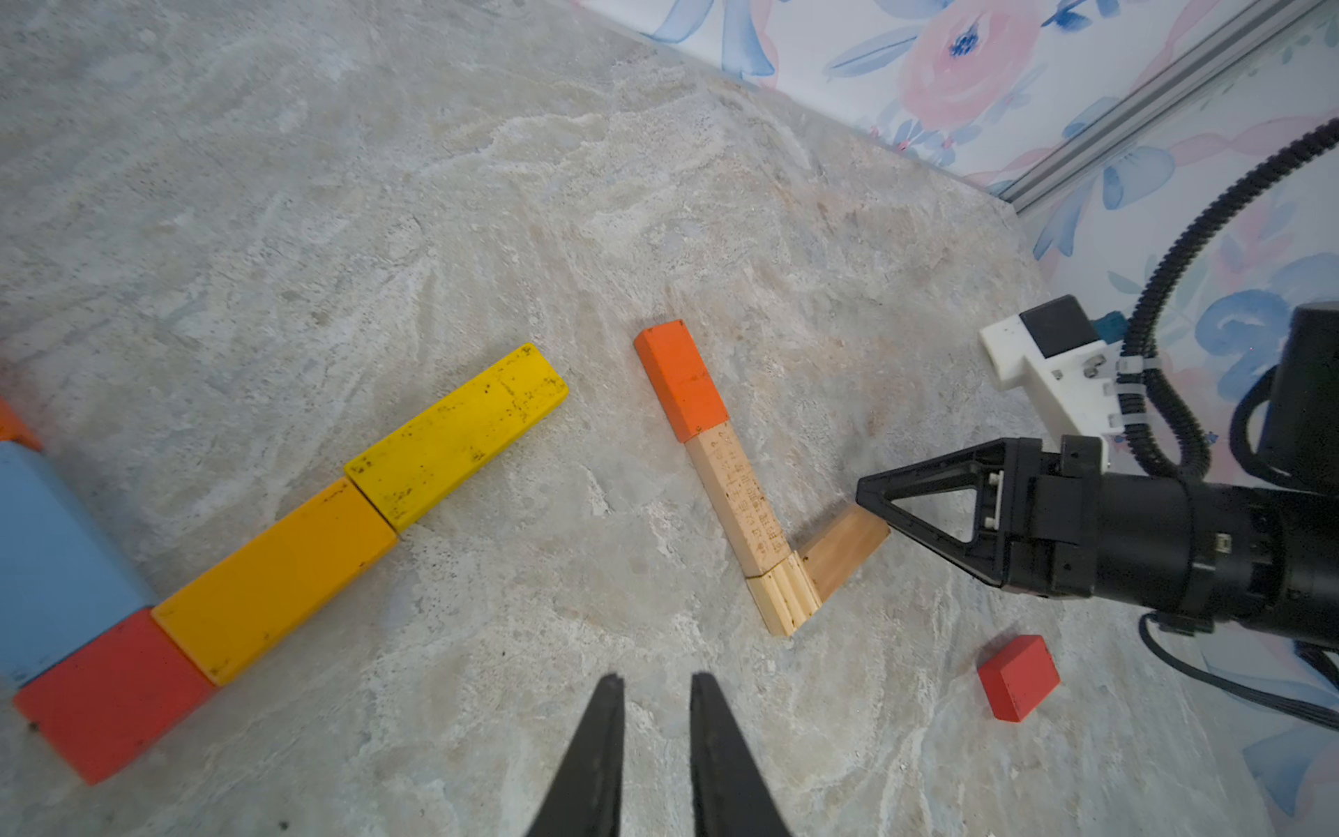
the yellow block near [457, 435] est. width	3.1 cm
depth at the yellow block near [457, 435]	19.1 cm
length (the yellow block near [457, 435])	8.8 cm
